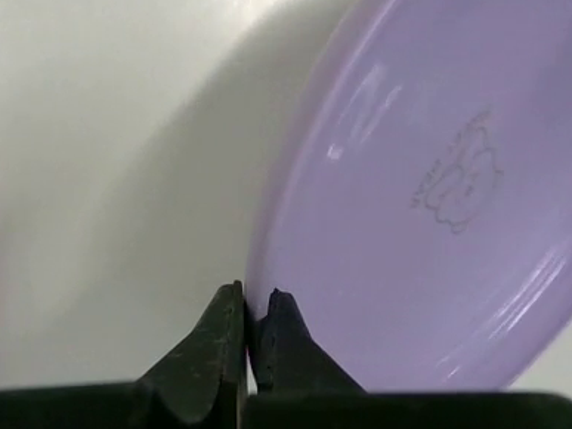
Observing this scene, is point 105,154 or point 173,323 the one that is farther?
point 173,323

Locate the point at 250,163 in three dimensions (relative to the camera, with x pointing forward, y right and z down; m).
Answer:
(0.254, -0.015, -0.022)

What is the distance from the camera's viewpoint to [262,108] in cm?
24.9

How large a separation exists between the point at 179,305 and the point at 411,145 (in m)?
0.143

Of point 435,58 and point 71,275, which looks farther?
point 71,275

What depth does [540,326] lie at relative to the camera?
0.228 m

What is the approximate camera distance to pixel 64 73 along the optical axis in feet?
0.763

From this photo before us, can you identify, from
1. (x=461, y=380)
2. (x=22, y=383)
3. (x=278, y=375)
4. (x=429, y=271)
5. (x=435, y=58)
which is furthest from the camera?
(x=22, y=383)

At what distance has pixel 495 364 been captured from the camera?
22.4 cm

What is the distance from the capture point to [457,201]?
0.622 feet

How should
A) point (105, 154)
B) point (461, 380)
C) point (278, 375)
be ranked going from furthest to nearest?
point (105, 154) → point (461, 380) → point (278, 375)

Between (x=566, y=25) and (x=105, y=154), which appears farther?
(x=105, y=154)

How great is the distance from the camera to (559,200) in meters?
0.214

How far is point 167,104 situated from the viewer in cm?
24.2

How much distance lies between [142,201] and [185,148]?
1.17 inches

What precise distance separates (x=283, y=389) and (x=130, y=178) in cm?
18.2

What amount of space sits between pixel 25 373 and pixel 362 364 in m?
0.163

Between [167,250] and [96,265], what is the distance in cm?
3.1

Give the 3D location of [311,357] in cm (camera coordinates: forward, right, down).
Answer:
(9.7, 0.4, 2.4)

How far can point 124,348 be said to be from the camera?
0.268 metres

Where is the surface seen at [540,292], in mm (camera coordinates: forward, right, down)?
(225, 100, 31)

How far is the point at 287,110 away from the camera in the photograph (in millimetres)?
250

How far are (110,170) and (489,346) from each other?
6.70 inches
